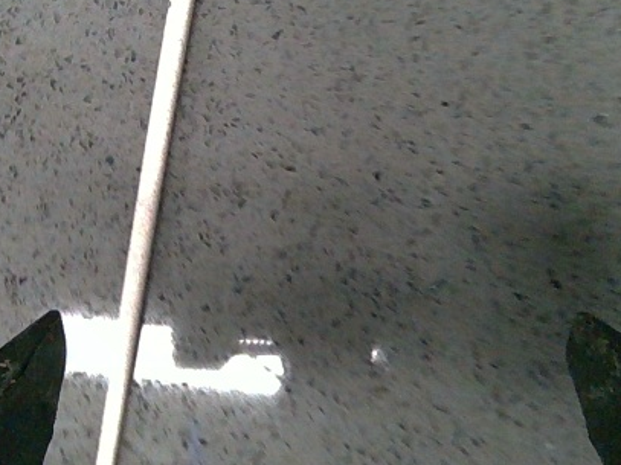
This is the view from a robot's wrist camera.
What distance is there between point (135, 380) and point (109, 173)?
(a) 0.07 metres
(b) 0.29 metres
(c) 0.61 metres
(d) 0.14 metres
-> (a)
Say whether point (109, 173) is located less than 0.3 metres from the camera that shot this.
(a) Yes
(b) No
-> (a)
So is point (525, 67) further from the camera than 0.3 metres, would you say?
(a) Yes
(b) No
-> (b)
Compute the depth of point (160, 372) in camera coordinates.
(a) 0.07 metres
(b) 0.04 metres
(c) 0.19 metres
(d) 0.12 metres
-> (c)
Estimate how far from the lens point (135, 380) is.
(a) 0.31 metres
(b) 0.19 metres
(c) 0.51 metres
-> (b)
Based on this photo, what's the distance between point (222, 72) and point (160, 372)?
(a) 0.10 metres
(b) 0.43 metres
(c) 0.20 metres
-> (a)
